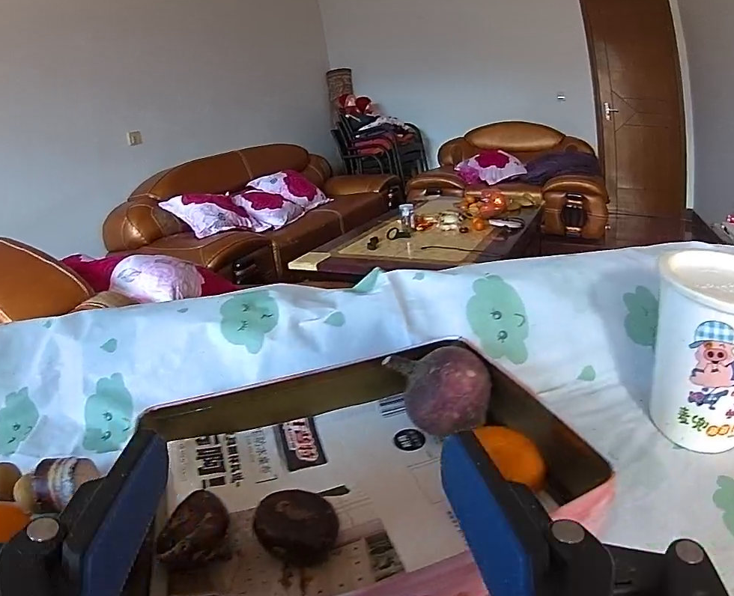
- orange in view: Yes.
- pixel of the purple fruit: column 449, row 391
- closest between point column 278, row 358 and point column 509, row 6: Point column 278, row 358.
